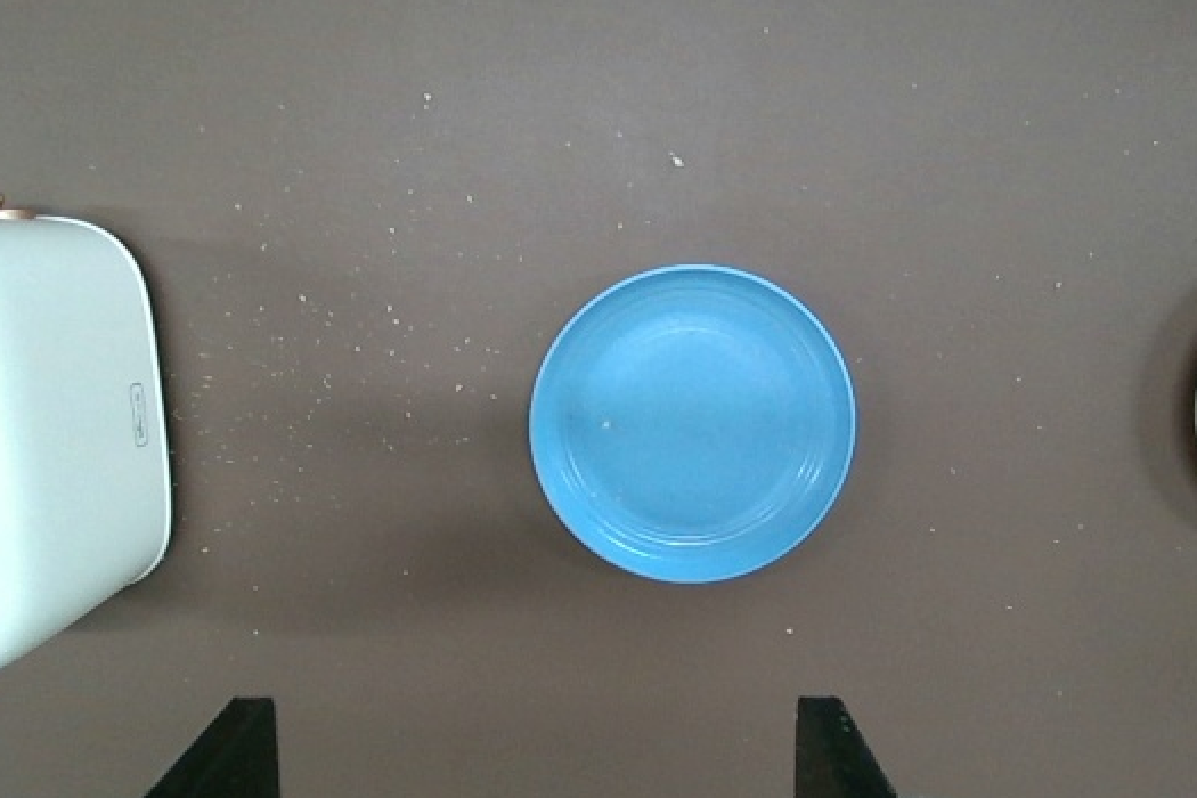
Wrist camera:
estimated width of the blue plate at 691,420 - 19.8 cm
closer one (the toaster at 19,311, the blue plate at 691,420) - the toaster
